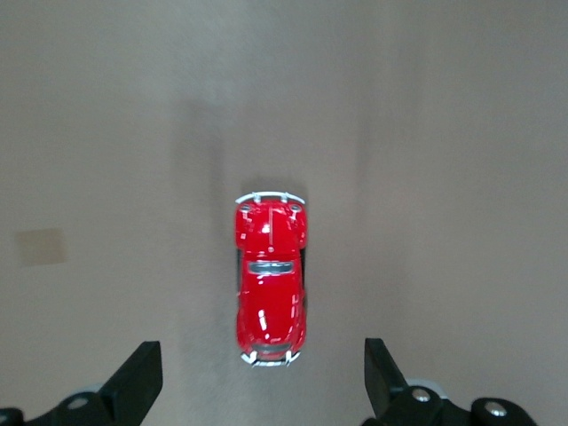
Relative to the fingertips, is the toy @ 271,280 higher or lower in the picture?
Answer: higher
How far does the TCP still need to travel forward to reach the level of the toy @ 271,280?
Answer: 3 cm
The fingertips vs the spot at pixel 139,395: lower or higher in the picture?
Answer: higher
